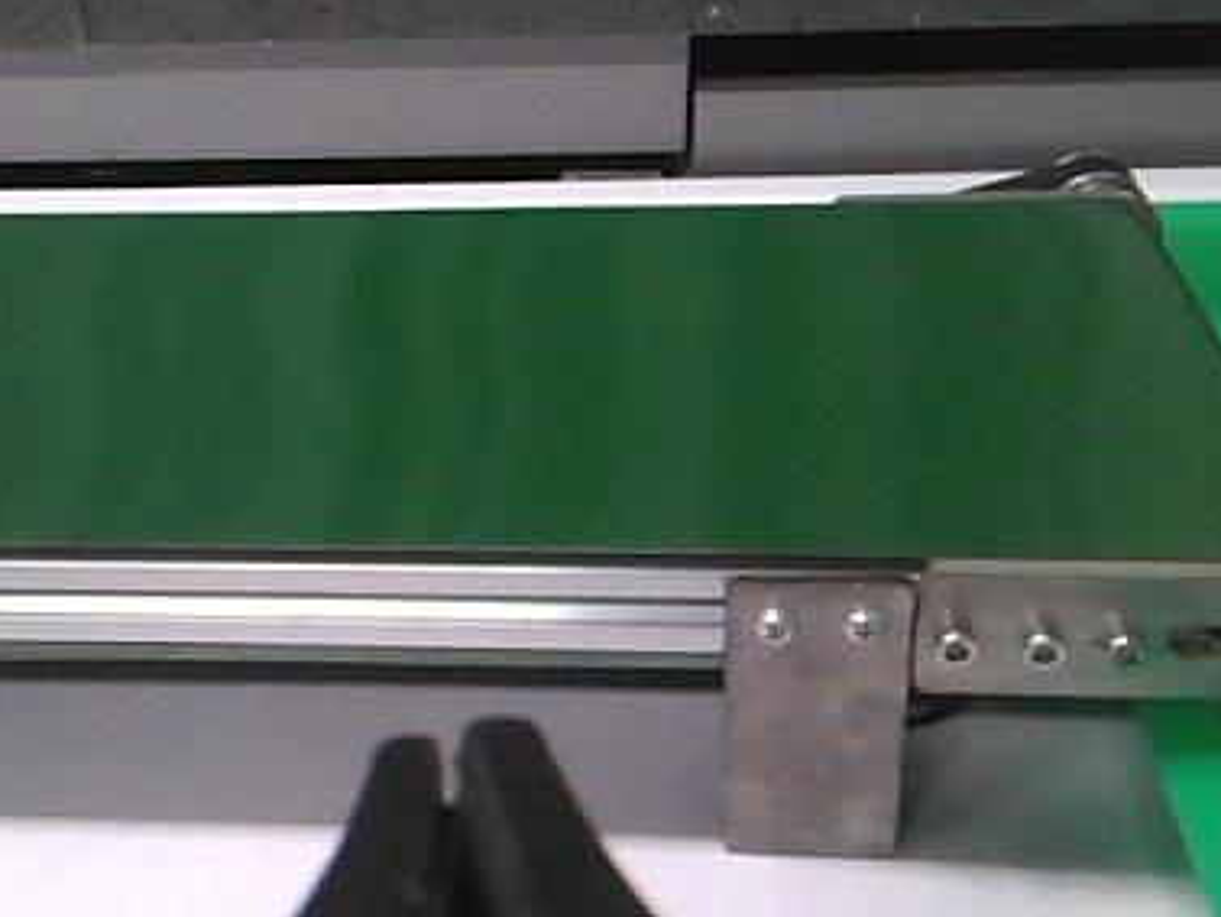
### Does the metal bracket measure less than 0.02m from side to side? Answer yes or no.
No

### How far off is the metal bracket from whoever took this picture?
The distance from the camera to the metal bracket is 0.293m.

